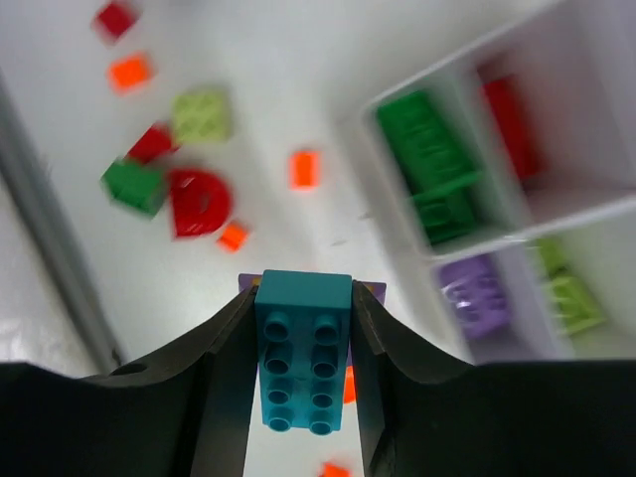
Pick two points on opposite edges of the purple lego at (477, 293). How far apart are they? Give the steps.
Physical size ≈ 3.1 cm
Edges: (453, 306), (499, 283)
Apparent size = √((499 - 453)² + (306 - 283)²) = 51 px
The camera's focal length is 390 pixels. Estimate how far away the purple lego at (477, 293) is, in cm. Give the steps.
Distance from the camera = focal length × physical size / apparent size = 390 × 3.1 / 51 = 23.7 cm
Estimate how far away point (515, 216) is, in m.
0.201
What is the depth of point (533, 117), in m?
0.240
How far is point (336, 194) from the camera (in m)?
0.280
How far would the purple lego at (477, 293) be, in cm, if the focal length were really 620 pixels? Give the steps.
Distance from the camera = focal length × physical size / apparent size = 620 × 3.1 / 51 = 37.7 cm
